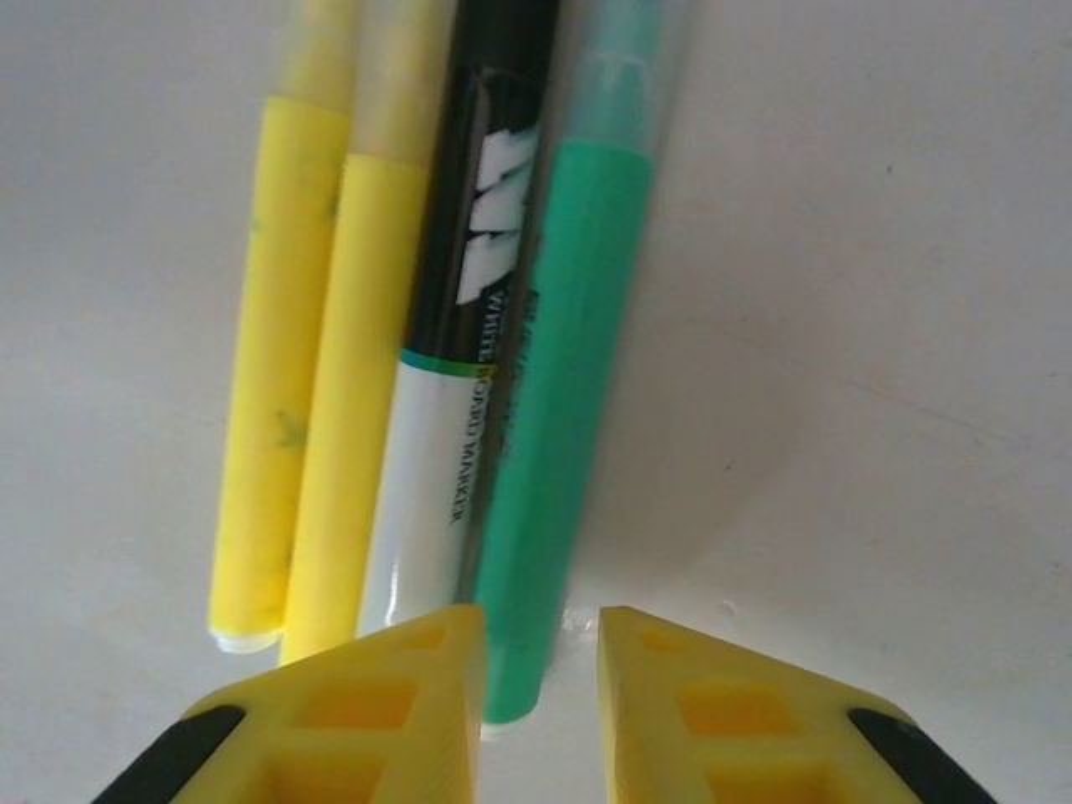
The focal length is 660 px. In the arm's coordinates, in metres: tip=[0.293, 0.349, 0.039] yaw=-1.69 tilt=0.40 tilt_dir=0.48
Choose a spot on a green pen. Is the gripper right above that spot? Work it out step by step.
Green pen: at (563, 371)
Where the gripper would land: (561, 597)
Error right in the picture: about 0.001 m
Error up in the picture: about 0.037 m
Picture right, in the arm's axes = (cos(yaw), sin(yaw)) = (cos(-1.69), sin(-1.69)) = (-0.119, -0.993)
Picture up, in the arm's axes = (-sin(yaw), cos(yaw)) = (0.993, -0.119)
Move = error right * picture right + error up * picture up = 0.001 * (-0.119, -0.993) + 0.037 * (0.993, -0.119) = (0.037, -0.005) m
New position = tip + move = (0.293, 0.349) + (0.037, -0.005) = (0.330, 0.344) m
Length of the move = sqrt(0.037^2 + (-0.005)^2) = 0.037 m
Lined up (within 0.02 m)? 0.037 >= 0.02, so no
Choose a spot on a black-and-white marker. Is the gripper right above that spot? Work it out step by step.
Black-and-white marker: at (463, 335)
Where the gripper would land: (561, 597)
Error right in the picture: about -0.015 m
Error up in the picture: about 0.042 m
Picture right, in the arm's axes = (cos(yaw), sin(yaw)) = (cos(-1.69), sin(-1.69)) = (-0.119, -0.993)
Picture up, in the arm's axes = (-sin(yaw), cos(yaw)) = (0.993, -0.119)
Move = error right * picture right + error up * picture up = -0.015 * (-0.119, -0.993) + 0.042 * (0.993, -0.119) = (0.043, 0.010) m
New position = tip + move = (0.293, 0.349) + (0.043, 0.010) = (0.336, 0.359) m
Length of the move = sqrt(0.043^2 + 0.010^2) = 0.044 m
Lined up (within 0.02 m)? 0.044 >= 0.02, so no
